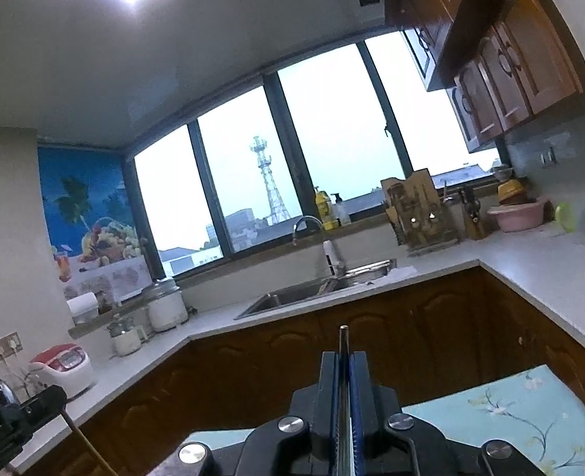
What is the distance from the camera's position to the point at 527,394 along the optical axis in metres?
0.367

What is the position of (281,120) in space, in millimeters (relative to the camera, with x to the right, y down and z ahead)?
(-90, -789, 2051)

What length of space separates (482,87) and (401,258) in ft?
3.216

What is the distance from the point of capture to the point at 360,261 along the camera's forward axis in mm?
1799

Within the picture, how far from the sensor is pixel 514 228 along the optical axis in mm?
1300

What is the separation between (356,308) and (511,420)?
0.947 meters

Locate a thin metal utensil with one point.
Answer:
(344,441)

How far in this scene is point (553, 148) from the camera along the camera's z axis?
3.530 ft

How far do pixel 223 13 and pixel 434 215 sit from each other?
5.027ft

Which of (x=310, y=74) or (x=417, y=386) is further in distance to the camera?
(x=310, y=74)

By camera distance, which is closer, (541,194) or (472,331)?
(472,331)

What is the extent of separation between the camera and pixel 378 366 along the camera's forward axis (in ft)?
4.166

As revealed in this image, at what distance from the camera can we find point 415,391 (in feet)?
4.050

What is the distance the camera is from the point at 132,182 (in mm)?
2366

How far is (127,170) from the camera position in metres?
2.364

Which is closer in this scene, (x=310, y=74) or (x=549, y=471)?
(x=549, y=471)

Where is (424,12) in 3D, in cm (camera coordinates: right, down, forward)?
(53.3, -104.6, 108.9)

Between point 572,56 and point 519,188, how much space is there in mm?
1020
